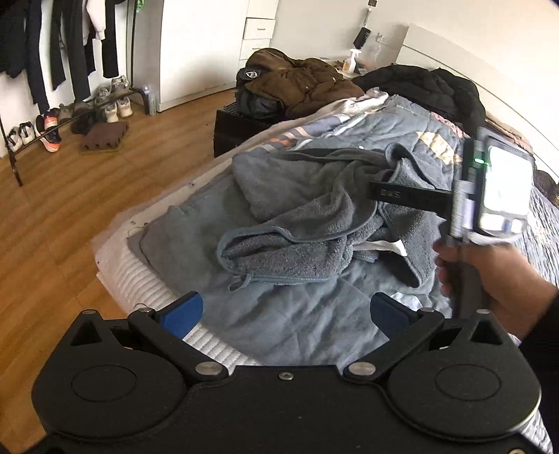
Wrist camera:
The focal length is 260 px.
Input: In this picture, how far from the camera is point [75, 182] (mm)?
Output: 966 millimetres.
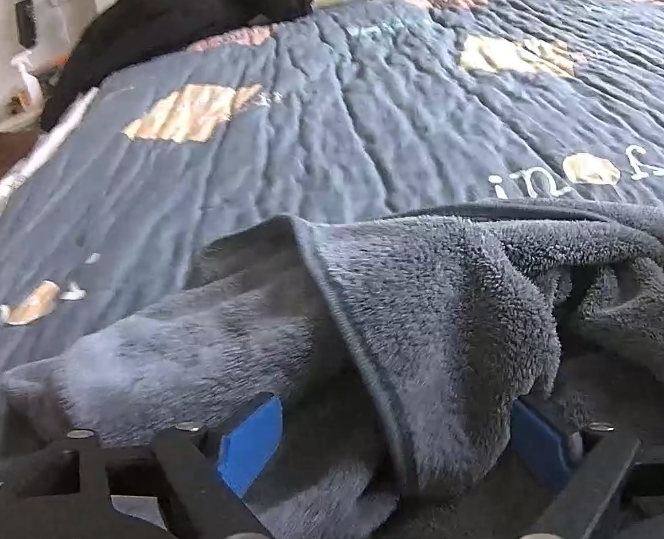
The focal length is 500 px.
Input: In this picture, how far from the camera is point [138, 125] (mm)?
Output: 727 millimetres.
